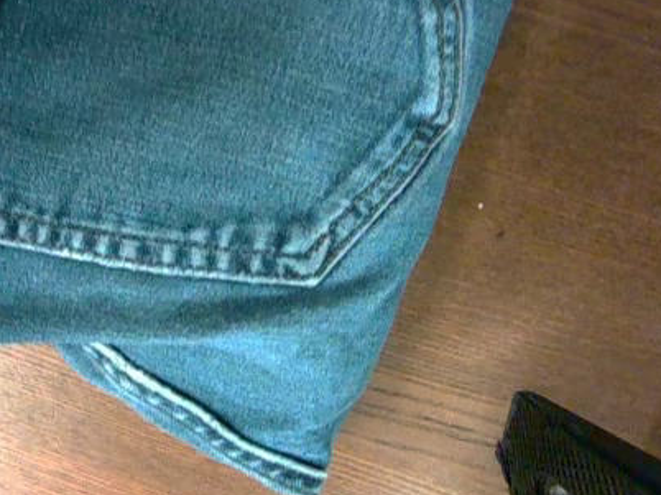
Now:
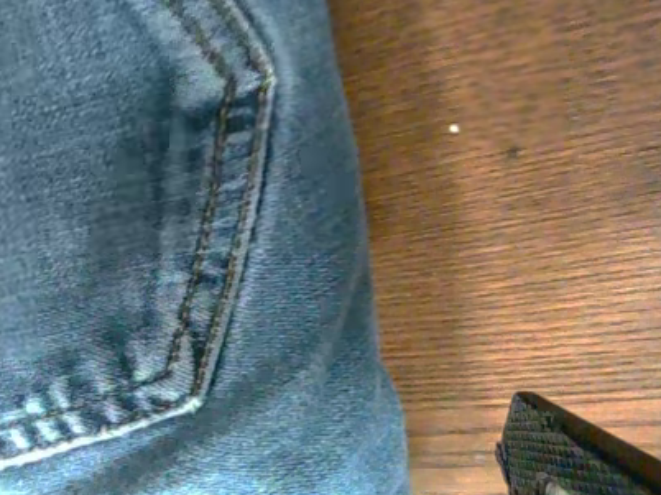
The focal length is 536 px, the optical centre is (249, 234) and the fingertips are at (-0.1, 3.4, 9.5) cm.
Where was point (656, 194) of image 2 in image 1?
[552, 291]
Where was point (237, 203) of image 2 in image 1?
[398, 179]
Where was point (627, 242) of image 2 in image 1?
[527, 310]
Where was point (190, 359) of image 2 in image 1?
[324, 254]
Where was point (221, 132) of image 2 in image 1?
[415, 136]
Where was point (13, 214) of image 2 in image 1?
[274, 107]
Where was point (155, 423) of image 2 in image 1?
[278, 284]
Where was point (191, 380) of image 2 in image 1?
[318, 267]
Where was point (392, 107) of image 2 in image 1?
[454, 175]
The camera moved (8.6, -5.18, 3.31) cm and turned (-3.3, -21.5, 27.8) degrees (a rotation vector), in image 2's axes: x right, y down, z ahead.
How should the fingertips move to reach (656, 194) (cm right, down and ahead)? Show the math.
Match in image 1: (552, 291)
Lens distortion: small
Corrected for the turn = (552, 291) rotated by (3.3, 21.5, -27.8) degrees = (882, 11)
Disparity in x = 882 - 656 = 226 px
Pixels from centre = 882 - 249 = 633 px
Depth = (focal length × move right - pixels from centre × move ahead) / disparity = (536 × 8.6 - 633 × 3.31) / 226 = (4609.6 - 2095.23) / 226 = 2514.37 / 226 = 11.1 cm
Right of the camera ≈ 8.6 cm
Down from the camera ≈ -0.8 cm
Offset = (right, down, depth) - fingertips = (8.6, -0.8, 11.1) - (-0.1, 3.4, 9.5) = (8.7, -4.2, 1.6) cm
Between the fingers? no
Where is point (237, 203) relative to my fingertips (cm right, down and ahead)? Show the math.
Match in image 1: (398, 179)
Lens distortion: small
Corrected for the turn = (398, 179) rotated by (3.3, 21.5, -27.8) degrees = (583, 4)
Disparity in x = 583 - 237 = 346 px
Pixels from centre = 583 - 249 = 334 px
Depth = (focal length × move right - pixels from centre × move ahead) / disparity = (536 × 8.6 - 334 × 3.31) / 346 = (4609.6 - 1105.54) / 346 = 3504.06 / 346 = 10.1 cm
Right of the camera = (x - centre x) × depth / focal length = (237 - 249) × 10.1 / 536 = -0.2 cm
Down from the camera = (y - centre y) × depth / focal length = (203 - 234) × 10.1 / 536 = -0.6 cm
Offset = (right, down, depth) - fingertips = (-0.2, -0.6, 10.1) - (-0.1, 3.4, 9.5) = (-0.1, -4.0, 0.6) cm
Between the fingers? no
